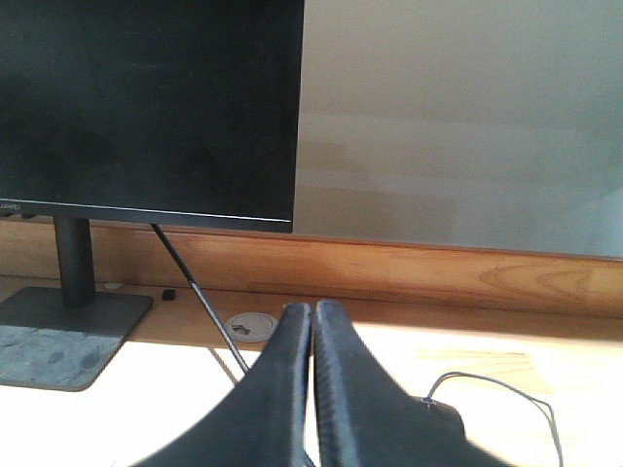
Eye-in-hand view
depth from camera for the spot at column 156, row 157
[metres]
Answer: 0.435 m.
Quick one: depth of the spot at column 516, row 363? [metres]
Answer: 0.547 m.
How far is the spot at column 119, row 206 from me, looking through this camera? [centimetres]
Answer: 44.9 cm.
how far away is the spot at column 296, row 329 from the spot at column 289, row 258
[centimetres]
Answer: 55.0 cm.
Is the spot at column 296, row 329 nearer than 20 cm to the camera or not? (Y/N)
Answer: Y.
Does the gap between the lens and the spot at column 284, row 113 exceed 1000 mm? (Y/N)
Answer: N.
